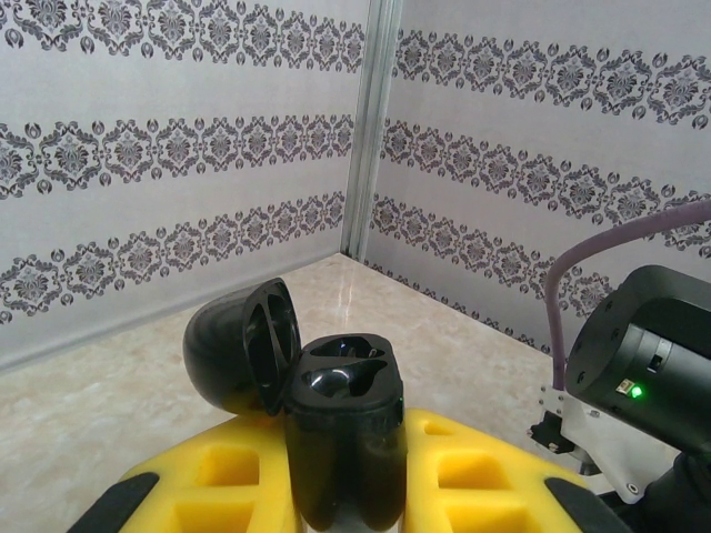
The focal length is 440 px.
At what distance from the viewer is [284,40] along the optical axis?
1.920ft

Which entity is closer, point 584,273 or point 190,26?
point 190,26

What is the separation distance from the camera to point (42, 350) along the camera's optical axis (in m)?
0.495

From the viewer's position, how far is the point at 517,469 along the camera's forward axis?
0.220 ft

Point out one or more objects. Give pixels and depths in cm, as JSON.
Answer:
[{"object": "black charging case", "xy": [344, 444], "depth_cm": 6.7}]

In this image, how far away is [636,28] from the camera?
0.486m

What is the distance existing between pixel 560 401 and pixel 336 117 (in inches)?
22.39

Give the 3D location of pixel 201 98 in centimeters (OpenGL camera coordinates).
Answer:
(-17.8, 21.0, -53.0)

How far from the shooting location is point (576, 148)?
1.836ft

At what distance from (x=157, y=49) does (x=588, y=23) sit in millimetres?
499

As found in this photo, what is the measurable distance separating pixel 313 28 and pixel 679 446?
2.051 ft

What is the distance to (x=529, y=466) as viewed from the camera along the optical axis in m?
0.068

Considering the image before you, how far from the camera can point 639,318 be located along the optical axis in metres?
0.180

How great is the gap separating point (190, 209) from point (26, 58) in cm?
23.1

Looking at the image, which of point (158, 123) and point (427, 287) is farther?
point (427, 287)

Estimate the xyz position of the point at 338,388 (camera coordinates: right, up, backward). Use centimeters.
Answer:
(-0.2, -2.2, -8.3)

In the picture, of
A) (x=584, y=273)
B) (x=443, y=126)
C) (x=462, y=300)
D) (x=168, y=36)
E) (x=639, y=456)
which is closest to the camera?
(x=639, y=456)

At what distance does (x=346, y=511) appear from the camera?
71 millimetres
